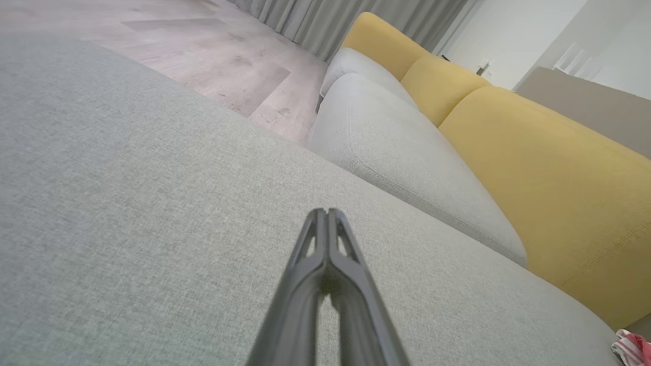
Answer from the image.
### What is the distance between the camera and the spot at pixel (277, 2) (meters)?
3.19 metres or so.

### Is the distance from the camera to the spot at pixel (145, 21) greater than the distance to the spot at pixel (514, 291)? (yes/no)
Yes.

### From this vantage point, how far off is the spot at pixel (626, 57) (meters)?
Roughly 1.45 metres from the viewpoint.

### The spot at pixel (176, 55) — depth (meters)?
Around 1.38 metres.

### In this picture, how far from the camera is the spot at pixel (374, 157) (meters)?
Looks like 0.63 metres.

### What depth does the camera see the spot at pixel (210, 11) at (meters)?
Approximately 2.41 metres.

### How far off is the spot at pixel (277, 2) from the spot at pixel (374, 157) (meters)?
Roughly 3.23 metres.

